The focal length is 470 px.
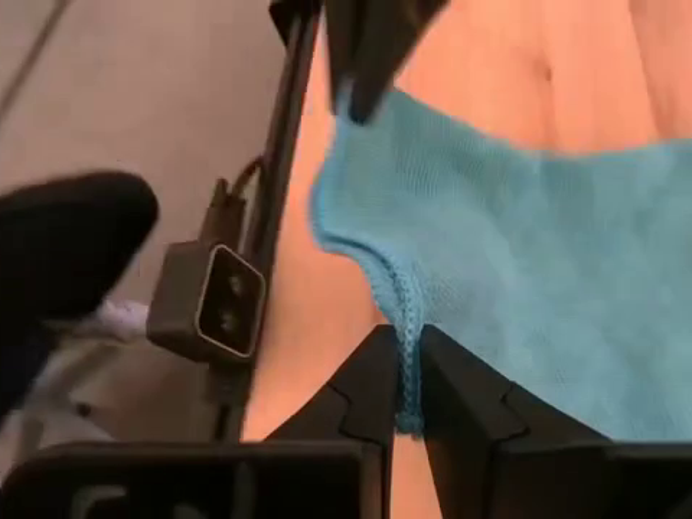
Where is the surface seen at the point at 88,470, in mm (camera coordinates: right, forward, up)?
(-20, 36, -16)

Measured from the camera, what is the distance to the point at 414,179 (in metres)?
0.190

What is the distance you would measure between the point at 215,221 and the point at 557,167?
0.166 m

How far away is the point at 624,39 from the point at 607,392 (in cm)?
19.9

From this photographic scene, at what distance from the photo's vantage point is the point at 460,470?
0.075 meters

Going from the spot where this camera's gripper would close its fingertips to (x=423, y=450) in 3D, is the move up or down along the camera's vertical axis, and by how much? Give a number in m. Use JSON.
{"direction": "down", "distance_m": 0.060}

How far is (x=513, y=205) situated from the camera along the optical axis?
210mm

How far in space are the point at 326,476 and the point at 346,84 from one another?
13.9 cm

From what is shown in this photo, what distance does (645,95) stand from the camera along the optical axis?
0.234 metres

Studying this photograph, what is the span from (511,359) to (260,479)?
0.539ft

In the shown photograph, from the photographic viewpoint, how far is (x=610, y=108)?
237mm

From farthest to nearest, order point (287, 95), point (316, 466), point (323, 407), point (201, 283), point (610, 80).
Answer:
point (287, 95)
point (610, 80)
point (201, 283)
point (323, 407)
point (316, 466)

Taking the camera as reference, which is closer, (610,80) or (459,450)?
(459,450)

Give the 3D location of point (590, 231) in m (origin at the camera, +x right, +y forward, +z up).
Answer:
(0.111, 0.206, 0.013)

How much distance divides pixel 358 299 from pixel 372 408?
0.163 meters

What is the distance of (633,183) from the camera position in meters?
0.208

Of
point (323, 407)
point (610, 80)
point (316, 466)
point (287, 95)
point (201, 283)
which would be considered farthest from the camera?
point (287, 95)

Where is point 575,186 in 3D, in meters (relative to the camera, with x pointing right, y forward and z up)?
(0.108, 0.214, 0.034)

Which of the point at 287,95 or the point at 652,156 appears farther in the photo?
the point at 287,95

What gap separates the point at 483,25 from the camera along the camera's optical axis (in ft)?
0.950

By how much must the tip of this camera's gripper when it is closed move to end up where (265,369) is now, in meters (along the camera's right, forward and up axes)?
(-0.054, 0.119, -0.034)

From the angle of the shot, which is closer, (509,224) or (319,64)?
(509,224)

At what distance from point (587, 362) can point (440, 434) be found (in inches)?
5.00

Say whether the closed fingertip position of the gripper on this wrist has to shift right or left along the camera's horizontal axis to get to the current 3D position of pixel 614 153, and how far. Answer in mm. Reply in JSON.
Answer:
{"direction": "right", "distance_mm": 112}

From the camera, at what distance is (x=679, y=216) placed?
0.197 m

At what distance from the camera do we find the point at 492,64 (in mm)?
273

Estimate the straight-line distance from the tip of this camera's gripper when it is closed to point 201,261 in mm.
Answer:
120
